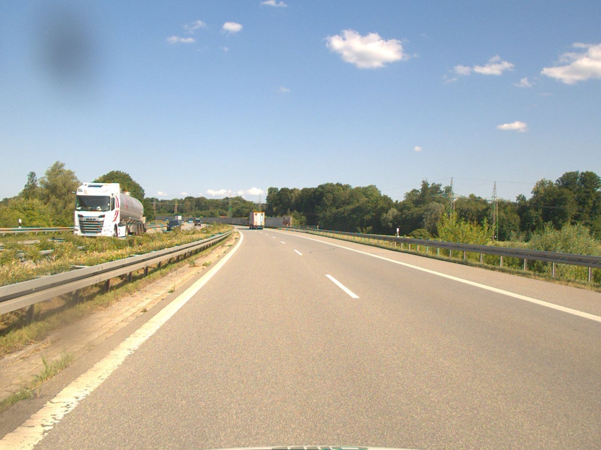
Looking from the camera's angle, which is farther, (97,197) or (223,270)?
(97,197)

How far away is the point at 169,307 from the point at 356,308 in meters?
3.37

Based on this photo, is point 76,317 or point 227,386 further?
point 76,317

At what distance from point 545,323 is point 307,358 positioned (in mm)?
4601

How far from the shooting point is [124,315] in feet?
32.6

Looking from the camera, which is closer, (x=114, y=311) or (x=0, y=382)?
(x=0, y=382)

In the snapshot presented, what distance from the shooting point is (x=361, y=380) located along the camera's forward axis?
5920mm

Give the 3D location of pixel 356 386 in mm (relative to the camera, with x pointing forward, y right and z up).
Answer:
(5705, 524, -1449)

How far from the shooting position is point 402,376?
6.11 m

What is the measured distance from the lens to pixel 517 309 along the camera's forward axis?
36.4ft

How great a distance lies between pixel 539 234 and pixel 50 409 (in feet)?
103

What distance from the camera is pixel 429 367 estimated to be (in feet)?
21.4

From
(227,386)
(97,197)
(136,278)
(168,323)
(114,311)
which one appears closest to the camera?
(227,386)

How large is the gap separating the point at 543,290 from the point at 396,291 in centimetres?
356

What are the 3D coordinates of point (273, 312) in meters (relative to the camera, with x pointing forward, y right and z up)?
(10.37, -0.46, -1.43)

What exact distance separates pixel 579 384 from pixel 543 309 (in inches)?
212

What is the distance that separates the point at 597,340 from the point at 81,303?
25.7ft

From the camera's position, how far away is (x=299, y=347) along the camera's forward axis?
24.5ft

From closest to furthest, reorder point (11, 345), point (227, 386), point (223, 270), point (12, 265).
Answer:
1. point (227, 386)
2. point (11, 345)
3. point (12, 265)
4. point (223, 270)

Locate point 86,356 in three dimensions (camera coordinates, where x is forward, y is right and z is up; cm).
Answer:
(688, -245, -143)

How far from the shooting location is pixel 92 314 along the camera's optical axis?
9924 millimetres

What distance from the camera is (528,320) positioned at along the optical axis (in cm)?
978

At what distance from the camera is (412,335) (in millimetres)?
8451
